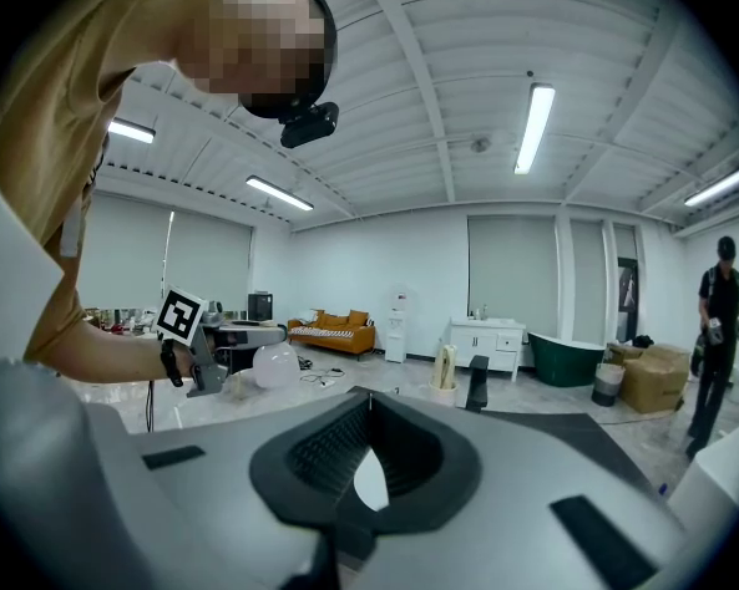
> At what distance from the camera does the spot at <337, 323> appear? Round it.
367cm
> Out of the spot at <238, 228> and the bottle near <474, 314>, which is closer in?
The bottle near <474, 314>
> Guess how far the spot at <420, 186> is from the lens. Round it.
270cm
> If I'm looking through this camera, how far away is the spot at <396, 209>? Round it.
317cm
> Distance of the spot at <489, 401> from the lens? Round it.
165cm
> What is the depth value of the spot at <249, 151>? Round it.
161cm
